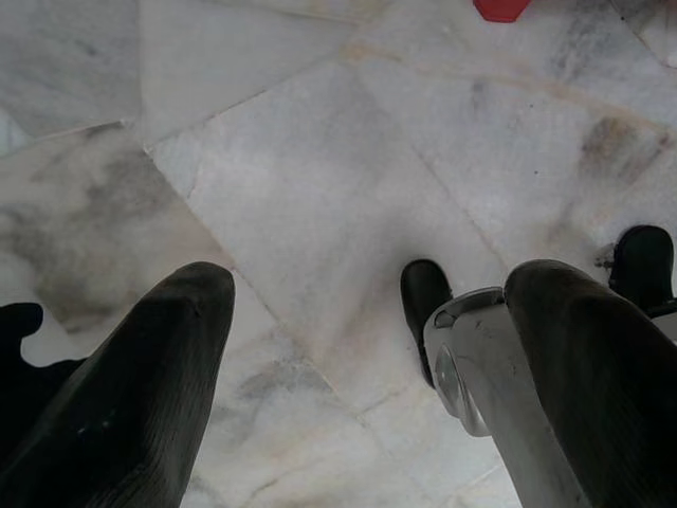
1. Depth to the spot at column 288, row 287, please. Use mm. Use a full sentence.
From the viewpoint of this photo, the spot at column 288, row 287 is 645 millimetres away.
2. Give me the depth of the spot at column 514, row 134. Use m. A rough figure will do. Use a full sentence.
The spot at column 514, row 134 sits 0.59 metres from the camera.
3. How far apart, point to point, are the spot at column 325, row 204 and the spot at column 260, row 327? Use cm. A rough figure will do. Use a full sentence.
The 3D distance between the spot at column 325, row 204 and the spot at column 260, row 327 comes to 21 centimetres.
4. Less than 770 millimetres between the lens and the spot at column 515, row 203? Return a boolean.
True
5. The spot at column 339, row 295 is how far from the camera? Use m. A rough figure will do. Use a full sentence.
The depth of the spot at column 339, row 295 is 0.64 metres.
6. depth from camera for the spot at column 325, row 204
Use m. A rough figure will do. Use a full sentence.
The camera sees the spot at column 325, row 204 at a depth of 0.63 metres.
